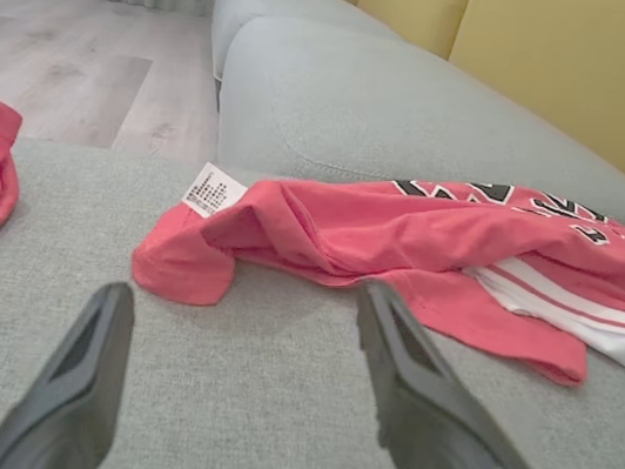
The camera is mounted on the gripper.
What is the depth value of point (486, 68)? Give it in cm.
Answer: 145.9
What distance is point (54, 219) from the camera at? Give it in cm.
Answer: 30.6
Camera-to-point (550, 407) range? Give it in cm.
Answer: 26.8
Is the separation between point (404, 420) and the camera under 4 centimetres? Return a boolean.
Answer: False
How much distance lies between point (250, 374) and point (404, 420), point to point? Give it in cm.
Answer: 16.2
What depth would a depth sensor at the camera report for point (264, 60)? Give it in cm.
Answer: 108.5
